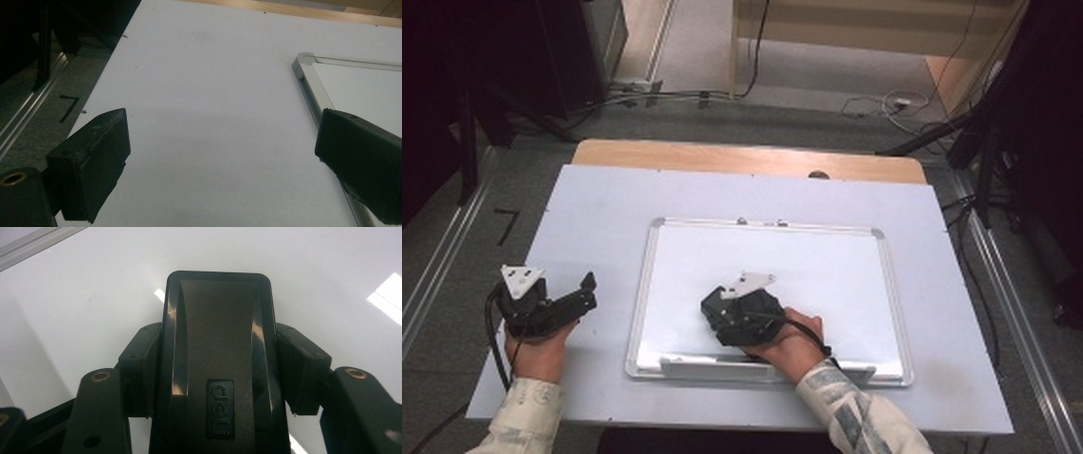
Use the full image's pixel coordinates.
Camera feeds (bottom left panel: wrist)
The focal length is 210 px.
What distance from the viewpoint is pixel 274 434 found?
71 millimetres

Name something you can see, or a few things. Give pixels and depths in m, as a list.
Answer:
- black plastic whiteboard eraser (218, 364): 0.080 m

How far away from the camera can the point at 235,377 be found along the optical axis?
0.255 feet

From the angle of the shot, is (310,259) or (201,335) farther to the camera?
(310,259)

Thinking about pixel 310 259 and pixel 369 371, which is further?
pixel 310 259

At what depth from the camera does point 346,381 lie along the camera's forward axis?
64mm

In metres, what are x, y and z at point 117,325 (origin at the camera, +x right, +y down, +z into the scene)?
(-0.051, -0.009, 0.126)

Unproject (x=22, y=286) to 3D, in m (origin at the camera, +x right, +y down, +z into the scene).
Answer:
(-0.117, -0.036, 0.135)

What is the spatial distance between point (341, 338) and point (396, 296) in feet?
0.168

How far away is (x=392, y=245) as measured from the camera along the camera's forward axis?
0.148 meters

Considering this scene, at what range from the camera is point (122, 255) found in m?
0.145

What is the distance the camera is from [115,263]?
0.143 metres

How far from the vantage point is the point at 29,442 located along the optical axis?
0.057 m

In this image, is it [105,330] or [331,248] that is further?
[331,248]

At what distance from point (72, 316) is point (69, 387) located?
4.4 cm

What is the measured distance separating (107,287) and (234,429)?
0.118 m

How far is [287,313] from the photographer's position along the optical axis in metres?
0.129

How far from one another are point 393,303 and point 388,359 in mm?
39
